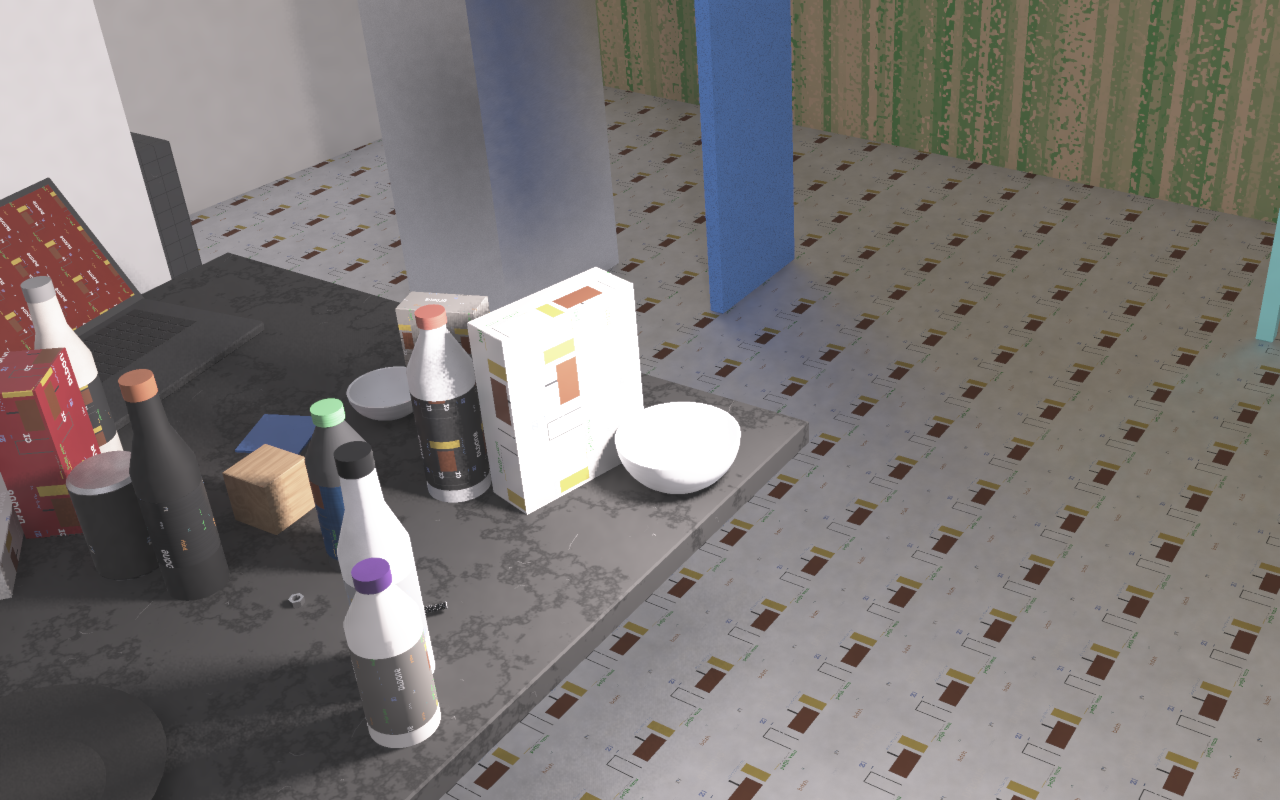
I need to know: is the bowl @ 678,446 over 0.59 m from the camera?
yes

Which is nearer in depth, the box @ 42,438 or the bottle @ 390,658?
the bottle

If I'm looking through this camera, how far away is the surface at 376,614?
1.04 m

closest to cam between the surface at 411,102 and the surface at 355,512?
the surface at 355,512

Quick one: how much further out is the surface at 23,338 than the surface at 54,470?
0.36 m

